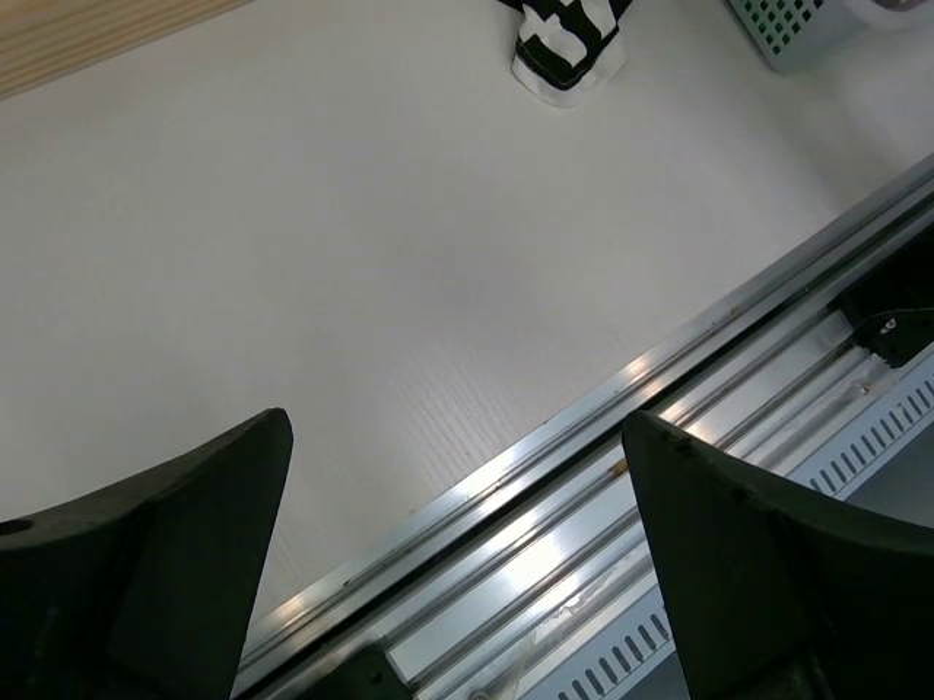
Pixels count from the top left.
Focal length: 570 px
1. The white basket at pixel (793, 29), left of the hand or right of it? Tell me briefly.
Relative to the end effector, the white basket at pixel (793, 29) falls on the right.
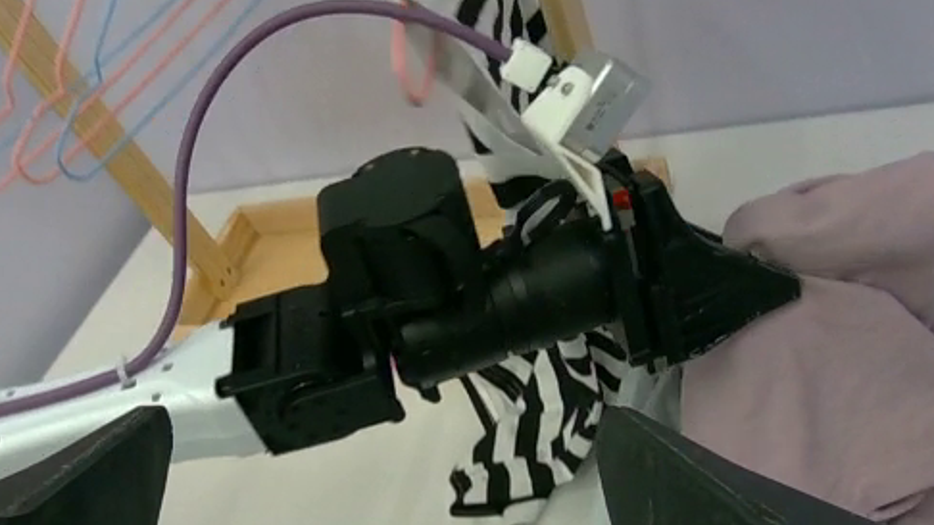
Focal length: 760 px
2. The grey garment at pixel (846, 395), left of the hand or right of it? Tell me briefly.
Relative to the end effector, the grey garment at pixel (846, 395) falls on the right.
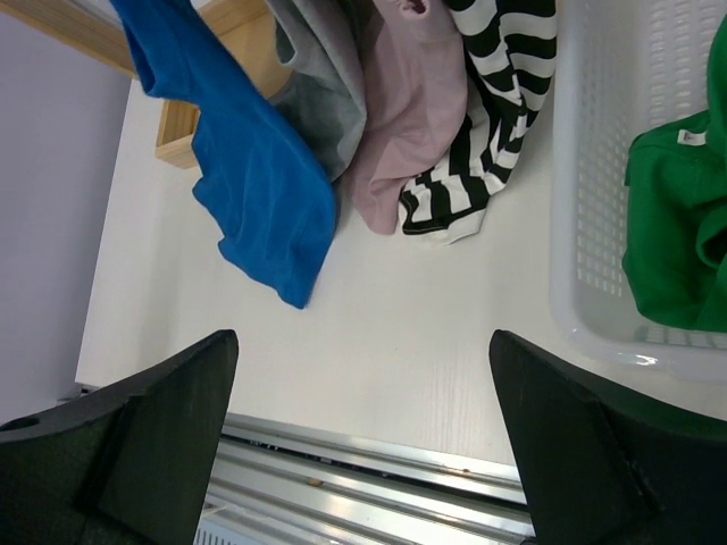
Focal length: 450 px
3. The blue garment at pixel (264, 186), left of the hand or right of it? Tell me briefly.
Relative to the end effector, the blue garment at pixel (264, 186) falls on the left.
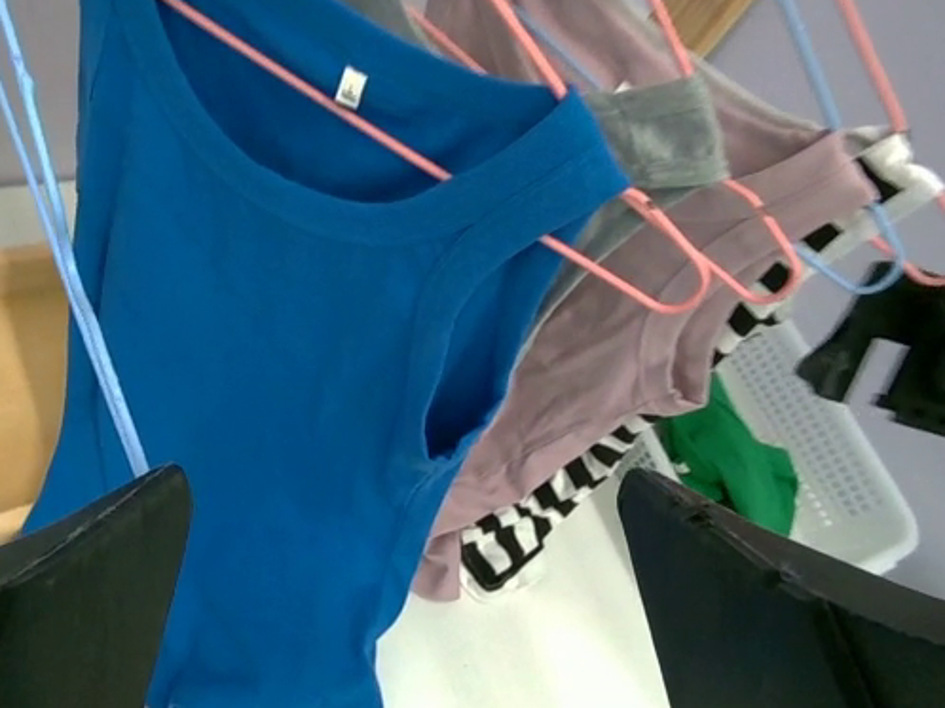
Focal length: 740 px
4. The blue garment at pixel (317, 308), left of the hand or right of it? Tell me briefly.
Relative to the end effector, the blue garment at pixel (317, 308) falls on the left.
